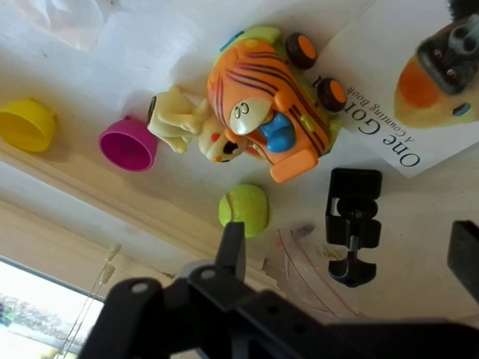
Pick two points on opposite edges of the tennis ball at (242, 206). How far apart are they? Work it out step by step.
True size ≈ 5.9 cm
Endpoints: (222, 197), (269, 220)
Apparent size = √((269 − 222)² + (220 − 197)²) = 52 px
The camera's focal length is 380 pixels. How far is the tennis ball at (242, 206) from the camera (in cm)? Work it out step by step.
Depth = focal length × true size ÷ apparent size = 380 × 5.9 ÷ 52 = 43.1 cm
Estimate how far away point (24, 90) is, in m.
0.409
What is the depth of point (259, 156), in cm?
41.3
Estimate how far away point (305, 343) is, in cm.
8.0
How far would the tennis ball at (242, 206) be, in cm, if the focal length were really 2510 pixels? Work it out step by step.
Depth = focal length × true size ÷ apparent size = 2510 × 5.9 ÷ 52 = 284.8 cm
